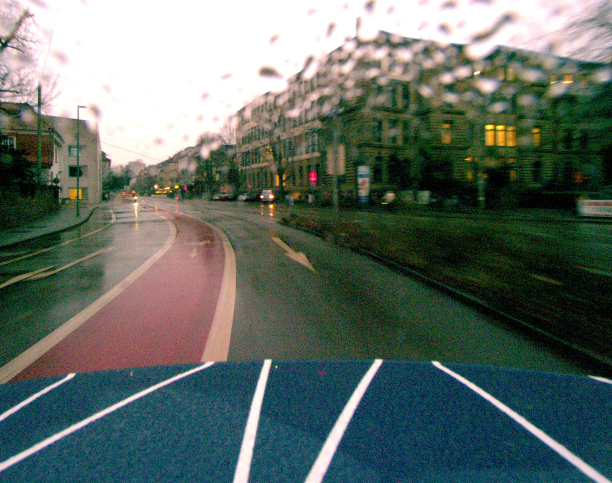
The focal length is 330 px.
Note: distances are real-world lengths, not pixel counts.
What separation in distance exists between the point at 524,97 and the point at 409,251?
50.4 metres

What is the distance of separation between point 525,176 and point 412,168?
16331 mm

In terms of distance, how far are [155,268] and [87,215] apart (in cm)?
2243

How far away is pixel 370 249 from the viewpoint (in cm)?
825

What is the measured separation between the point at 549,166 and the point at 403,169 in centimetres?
2394

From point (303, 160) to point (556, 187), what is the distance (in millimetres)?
33221

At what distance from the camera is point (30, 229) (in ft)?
49.7

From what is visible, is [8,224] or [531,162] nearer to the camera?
[8,224]

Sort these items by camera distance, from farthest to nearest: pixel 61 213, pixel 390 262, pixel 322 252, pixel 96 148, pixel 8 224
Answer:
pixel 96 148
pixel 61 213
pixel 8 224
pixel 322 252
pixel 390 262

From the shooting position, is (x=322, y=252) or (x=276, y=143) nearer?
(x=322, y=252)

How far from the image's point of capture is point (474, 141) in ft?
144

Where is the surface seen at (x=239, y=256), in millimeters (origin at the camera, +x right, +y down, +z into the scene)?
(-1849, 392, 8896)

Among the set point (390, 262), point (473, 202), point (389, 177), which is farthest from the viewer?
point (389, 177)

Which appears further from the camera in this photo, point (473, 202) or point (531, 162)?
point (531, 162)

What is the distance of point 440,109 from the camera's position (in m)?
40.0

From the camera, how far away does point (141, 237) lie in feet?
42.3

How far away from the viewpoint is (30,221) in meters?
18.4

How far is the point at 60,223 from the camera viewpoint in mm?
18220

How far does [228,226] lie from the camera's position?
53.3 feet

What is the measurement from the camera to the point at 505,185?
30401 mm

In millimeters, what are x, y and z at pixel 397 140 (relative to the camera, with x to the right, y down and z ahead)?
(11012, -12539, 40420)

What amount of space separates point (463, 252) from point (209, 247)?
7.00 meters

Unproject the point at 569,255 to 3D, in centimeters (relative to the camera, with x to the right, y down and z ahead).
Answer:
(402, 17, 567)
